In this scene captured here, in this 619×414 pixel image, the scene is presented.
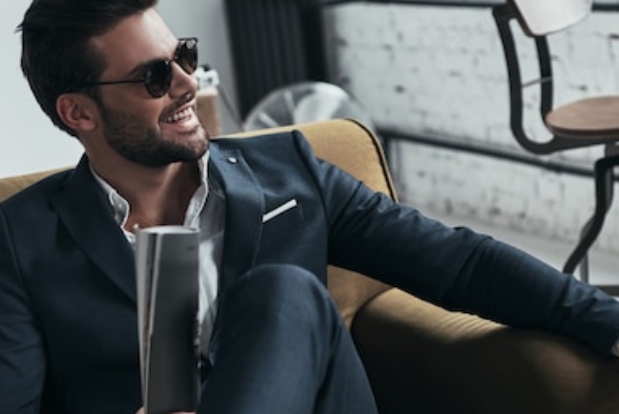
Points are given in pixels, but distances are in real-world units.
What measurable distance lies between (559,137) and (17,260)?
68.9 inches

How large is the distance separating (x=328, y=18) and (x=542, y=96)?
6.56 ft

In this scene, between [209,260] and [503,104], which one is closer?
[209,260]

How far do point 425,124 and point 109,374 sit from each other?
3.27 meters

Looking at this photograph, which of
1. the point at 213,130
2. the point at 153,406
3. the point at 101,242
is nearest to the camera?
the point at 153,406

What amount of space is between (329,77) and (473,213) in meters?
0.92

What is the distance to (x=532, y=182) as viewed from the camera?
4385mm

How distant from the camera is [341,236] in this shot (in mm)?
1860

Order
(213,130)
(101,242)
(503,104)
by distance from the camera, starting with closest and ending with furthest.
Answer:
(101,242) < (213,130) < (503,104)

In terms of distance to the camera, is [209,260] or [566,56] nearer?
[209,260]

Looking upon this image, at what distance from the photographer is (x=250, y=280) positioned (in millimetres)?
1514

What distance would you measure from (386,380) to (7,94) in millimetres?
3352

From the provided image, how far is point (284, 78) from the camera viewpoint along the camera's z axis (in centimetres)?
530

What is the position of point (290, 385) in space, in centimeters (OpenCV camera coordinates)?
(-2, 19, 140)

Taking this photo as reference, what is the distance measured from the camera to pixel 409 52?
189 inches

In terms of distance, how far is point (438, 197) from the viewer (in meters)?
4.89

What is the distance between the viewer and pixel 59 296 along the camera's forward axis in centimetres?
166

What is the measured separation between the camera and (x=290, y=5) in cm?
514

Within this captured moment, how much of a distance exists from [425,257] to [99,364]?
465 mm

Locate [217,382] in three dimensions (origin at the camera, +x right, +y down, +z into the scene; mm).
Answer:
(-97, 186, 1391)

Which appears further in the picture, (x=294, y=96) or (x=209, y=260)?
(x=294, y=96)

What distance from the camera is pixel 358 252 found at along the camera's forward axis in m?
1.85

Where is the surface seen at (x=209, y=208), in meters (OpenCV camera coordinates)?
(-0.14, 0.00, 1.79)
